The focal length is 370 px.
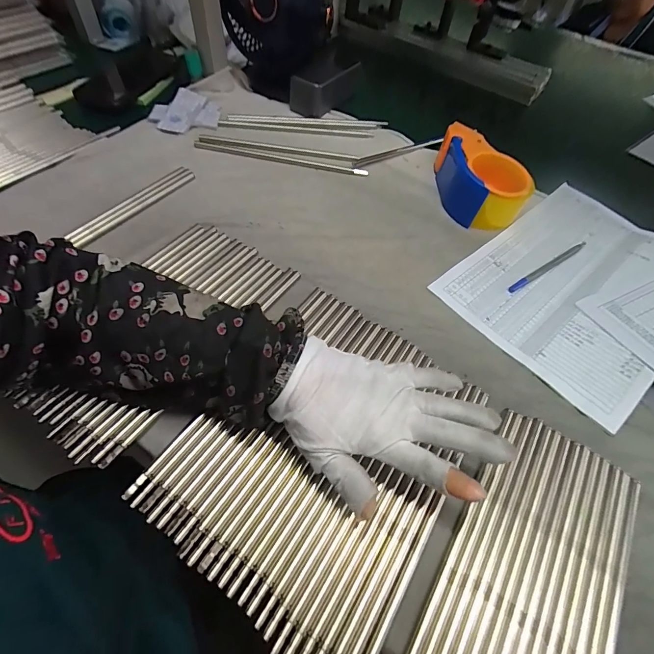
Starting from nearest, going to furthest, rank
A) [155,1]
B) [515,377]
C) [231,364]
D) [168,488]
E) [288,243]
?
[231,364] → [168,488] → [515,377] → [288,243] → [155,1]

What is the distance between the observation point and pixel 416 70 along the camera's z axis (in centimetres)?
71.2

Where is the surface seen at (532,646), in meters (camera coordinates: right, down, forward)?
(0.128, 0.200, 0.232)

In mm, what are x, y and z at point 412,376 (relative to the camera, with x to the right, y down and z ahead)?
(67, 38, 289)

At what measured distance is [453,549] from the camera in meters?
0.258

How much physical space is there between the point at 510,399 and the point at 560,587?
0.449 feet

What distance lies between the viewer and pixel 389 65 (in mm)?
703

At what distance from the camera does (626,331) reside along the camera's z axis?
1.237 feet

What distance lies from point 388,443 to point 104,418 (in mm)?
218

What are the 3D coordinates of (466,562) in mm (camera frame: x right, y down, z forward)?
(96, 162, 254)

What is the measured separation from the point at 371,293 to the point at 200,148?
1.145 feet

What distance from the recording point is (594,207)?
51.1 cm

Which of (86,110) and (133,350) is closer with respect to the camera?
(133,350)

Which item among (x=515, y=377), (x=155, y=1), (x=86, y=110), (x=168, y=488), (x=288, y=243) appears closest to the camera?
(x=168, y=488)

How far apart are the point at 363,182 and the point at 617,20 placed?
171.8 centimetres

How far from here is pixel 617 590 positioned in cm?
25.3

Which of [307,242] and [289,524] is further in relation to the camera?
[307,242]

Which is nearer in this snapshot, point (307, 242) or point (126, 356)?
point (126, 356)

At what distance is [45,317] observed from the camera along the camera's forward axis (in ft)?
0.731

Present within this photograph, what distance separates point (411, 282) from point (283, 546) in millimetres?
276

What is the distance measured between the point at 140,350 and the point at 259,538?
0.149 meters

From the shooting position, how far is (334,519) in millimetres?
261

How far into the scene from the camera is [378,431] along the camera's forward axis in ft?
0.821
